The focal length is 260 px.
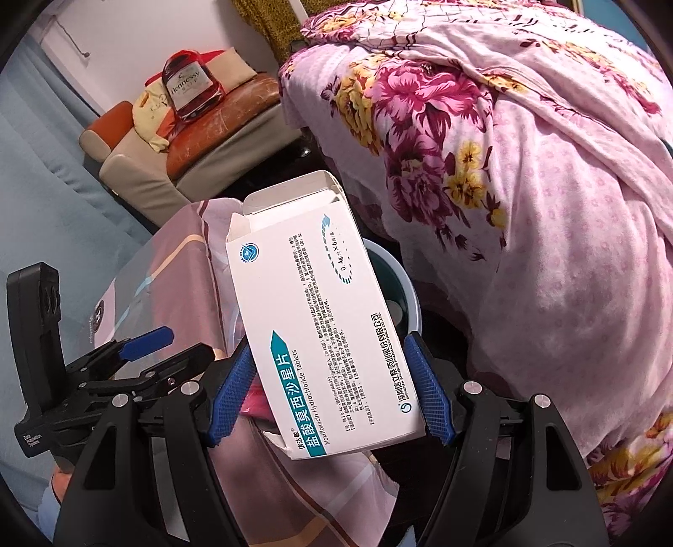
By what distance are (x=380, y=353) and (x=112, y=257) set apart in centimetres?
110.4

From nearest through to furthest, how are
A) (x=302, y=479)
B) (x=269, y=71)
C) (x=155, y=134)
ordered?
(x=302, y=479)
(x=155, y=134)
(x=269, y=71)

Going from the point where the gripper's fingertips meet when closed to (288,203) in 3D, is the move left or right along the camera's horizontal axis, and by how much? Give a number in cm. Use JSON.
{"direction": "left", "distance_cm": 2.5}

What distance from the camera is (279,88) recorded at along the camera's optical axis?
571 mm

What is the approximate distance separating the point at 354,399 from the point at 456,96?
0.839ft

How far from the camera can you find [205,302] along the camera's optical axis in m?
0.29

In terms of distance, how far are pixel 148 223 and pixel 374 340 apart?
4.439ft

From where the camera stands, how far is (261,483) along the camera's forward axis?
16.6 centimetres

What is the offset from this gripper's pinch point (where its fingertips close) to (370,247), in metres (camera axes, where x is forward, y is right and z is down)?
(0.167, 0.043, -0.065)

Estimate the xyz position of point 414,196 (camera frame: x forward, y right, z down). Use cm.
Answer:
(26.7, 9.0, -8.3)

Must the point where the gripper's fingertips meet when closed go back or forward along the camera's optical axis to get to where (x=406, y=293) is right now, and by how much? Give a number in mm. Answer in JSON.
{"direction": "forward", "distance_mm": 125}

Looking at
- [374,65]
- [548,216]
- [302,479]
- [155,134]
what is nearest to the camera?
[548,216]

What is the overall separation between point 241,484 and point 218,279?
28.4 cm

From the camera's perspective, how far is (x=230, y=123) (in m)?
0.91

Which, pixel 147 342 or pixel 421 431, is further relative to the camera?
pixel 147 342

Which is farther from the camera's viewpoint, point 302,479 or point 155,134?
point 155,134

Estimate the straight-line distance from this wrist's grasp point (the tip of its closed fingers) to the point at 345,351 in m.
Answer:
0.03

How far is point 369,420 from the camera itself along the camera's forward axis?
9.1 cm

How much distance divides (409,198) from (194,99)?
1.30 meters

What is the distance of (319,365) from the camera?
3.86 inches

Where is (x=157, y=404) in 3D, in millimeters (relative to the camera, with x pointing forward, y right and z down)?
(67, -62, 47)

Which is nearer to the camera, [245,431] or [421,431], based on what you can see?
[421,431]

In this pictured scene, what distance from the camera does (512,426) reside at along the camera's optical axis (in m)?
0.06

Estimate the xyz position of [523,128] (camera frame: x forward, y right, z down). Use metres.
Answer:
(0.133, 0.145, -0.109)

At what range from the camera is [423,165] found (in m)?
0.22

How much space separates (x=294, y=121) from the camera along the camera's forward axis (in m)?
0.56

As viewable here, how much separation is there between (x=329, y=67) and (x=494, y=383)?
57.8 cm
